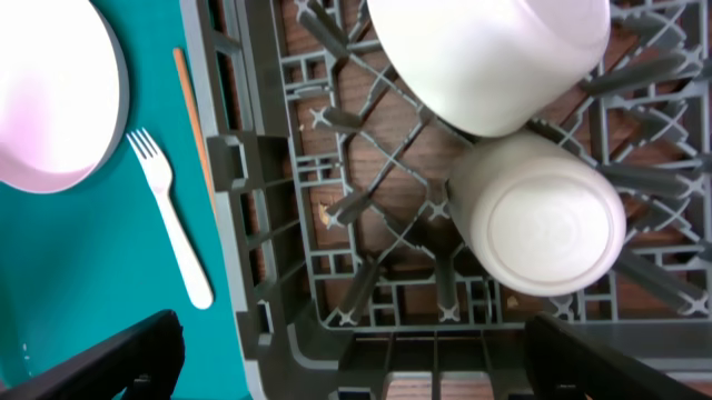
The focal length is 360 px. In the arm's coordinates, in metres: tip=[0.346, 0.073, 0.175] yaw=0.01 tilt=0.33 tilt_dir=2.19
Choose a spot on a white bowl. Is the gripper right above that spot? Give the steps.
White bowl: at (62, 71)
Spot straight below the gripper: (401, 208)
Error right in the picture ≈ -0.295 m
Error up in the picture ≈ 0.109 m
Picture right, in the arm's axes = (cos(yaw), sin(yaw)) = (cos(0.01), sin(0.01)) = (1.000, 0.010)
Picture up, in the arm's axes = (-sin(yaw), cos(yaw)) = (-0.010, 1.000)
Move = error right × picture right + error up × picture up = -0.295 × (1.000, 0.010) + 0.109 × (-0.010, 1.000) = (-0.296, 0.106) m
New position = tip + move = (0.346, 0.073) + (-0.296, 0.106) = (0.050, 0.179) m
Distance to move = √((-0.296)² + 0.106²) = 0.314 m
Lined up (within 0.02 m)? 0.314 ≥ 0.02, so no
